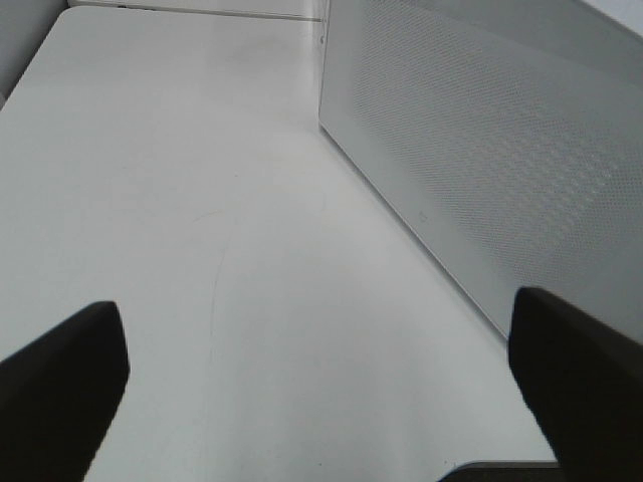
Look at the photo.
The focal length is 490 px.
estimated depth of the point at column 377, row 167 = 18.5 inches.
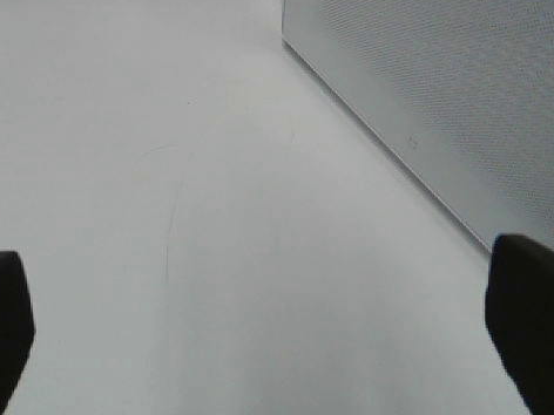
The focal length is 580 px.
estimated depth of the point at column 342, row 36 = 17.3 inches.
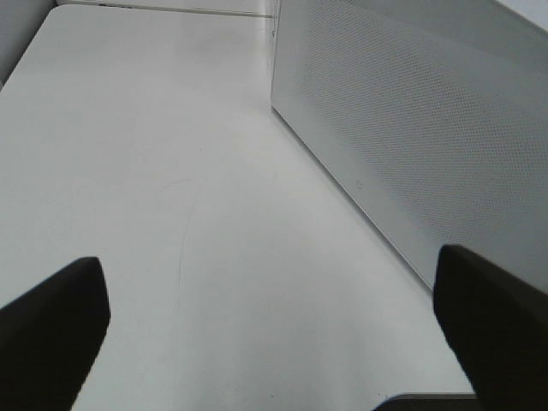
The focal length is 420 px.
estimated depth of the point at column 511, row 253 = 11.7 inches.
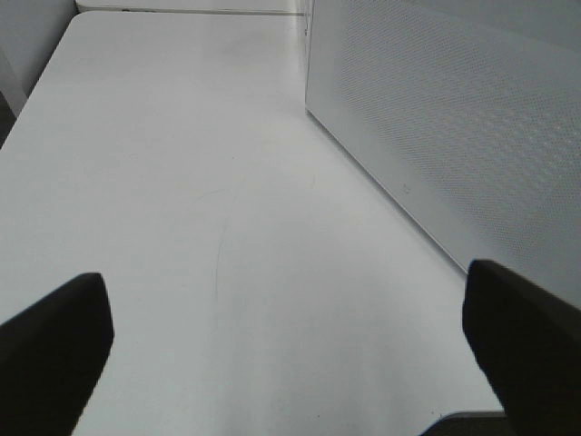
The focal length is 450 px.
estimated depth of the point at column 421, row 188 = 15.7 inches.
